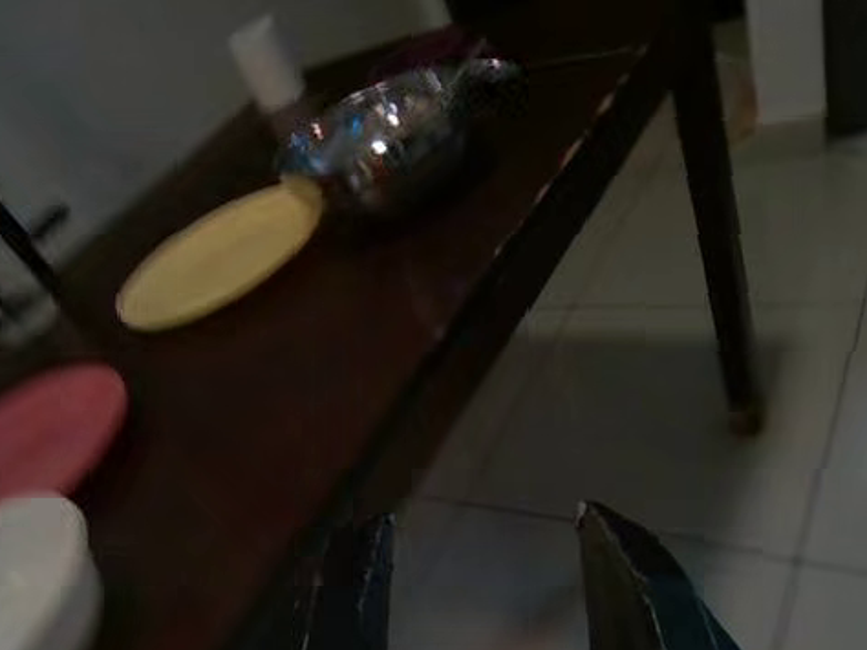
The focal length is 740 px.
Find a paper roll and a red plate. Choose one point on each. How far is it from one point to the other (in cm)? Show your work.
Paper roll: at (271, 74), depth ≈ 97.9 cm
Red plate: at (42, 434), depth ≈ 55.7 cm
Offset across the image ≈ 48.7 cm
Depth offset = 97.9 - 55.7 = 42.2 cm
Distance = √(offset across the image² + depth offset²) = √(48.7² + 42.2²) = 64.4 cm
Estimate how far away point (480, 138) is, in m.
0.624
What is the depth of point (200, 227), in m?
0.725
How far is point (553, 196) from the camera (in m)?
0.523
